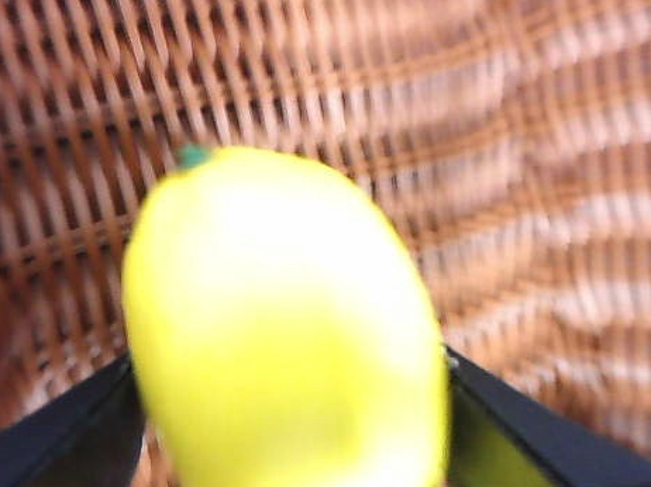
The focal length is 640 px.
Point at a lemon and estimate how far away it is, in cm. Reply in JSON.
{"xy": [286, 348], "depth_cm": 9.4}
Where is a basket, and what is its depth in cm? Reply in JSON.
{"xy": [534, 107], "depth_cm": 16.3}
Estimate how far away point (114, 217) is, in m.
0.144
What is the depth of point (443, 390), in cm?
11.3
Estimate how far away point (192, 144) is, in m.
0.147
